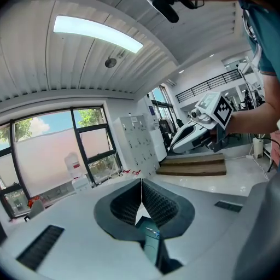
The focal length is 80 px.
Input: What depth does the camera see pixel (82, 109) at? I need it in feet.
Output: That's 7.3 ft.
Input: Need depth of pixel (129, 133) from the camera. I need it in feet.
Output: Depth: 7.5 ft.
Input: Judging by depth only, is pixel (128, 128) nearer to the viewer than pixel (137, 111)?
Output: yes
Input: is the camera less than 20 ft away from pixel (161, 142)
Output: yes
